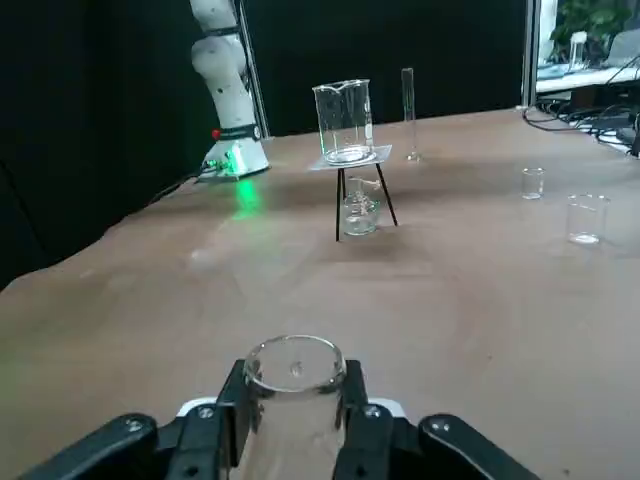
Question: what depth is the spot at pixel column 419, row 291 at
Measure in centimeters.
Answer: Looking through the camera, the spot at pixel column 419, row 291 is about 49.2 centimeters away.

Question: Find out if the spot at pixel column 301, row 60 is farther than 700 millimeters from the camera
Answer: Yes

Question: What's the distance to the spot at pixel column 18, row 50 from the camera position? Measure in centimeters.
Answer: The spot at pixel column 18, row 50 lies at roughly 80.1 centimeters from the camera.

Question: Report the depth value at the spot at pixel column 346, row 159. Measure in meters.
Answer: The depth of the spot at pixel column 346, row 159 is 0.623 meters.

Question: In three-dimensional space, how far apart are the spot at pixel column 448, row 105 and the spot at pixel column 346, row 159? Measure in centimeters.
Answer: The vector from the spot at pixel column 448, row 105 to the spot at pixel column 346, row 159 has a length of 122.9 centimeters.

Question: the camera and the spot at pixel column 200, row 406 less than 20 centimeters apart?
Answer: Yes

